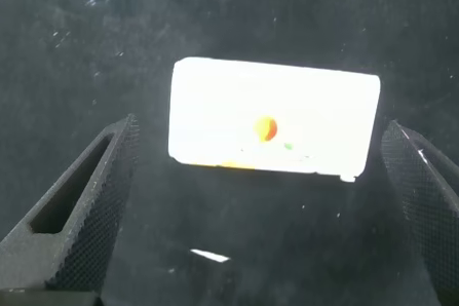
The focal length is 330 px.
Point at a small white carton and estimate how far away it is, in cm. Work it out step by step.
Position in the image: (274, 116)
Endpoints: (169, 107), (372, 129)
Size in the image = √((372 − 169)² + (129 − 107)²) = 204 px
Real size ≈ 7.9 cm
Depth = focal length × real size ÷ size in the image = 330 × 7.9 ÷ 204 = 12.8 cm
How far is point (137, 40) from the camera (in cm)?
15.6
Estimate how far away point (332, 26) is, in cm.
15.7
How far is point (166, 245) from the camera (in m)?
0.186
